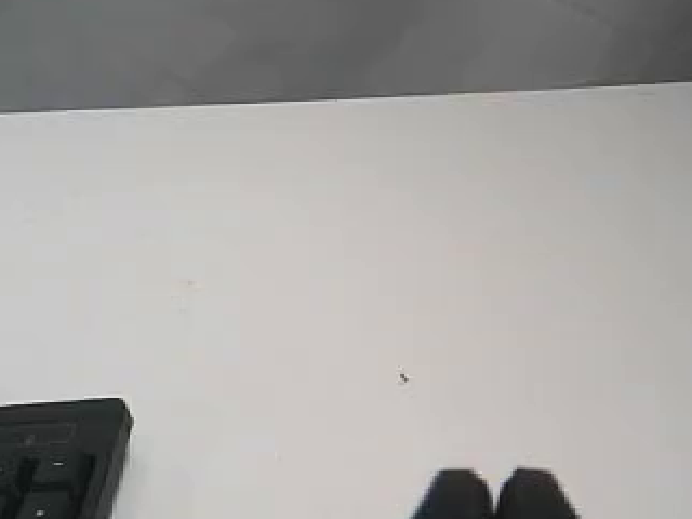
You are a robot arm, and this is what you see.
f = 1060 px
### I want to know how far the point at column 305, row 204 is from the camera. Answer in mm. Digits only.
567

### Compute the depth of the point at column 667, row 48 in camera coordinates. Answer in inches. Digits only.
35.5

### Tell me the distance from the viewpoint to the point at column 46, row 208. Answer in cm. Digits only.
58.3

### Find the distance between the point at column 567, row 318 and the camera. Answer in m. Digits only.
0.459

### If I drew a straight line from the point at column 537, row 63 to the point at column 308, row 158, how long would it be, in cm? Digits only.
37.2

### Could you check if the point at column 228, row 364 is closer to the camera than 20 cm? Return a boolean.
False

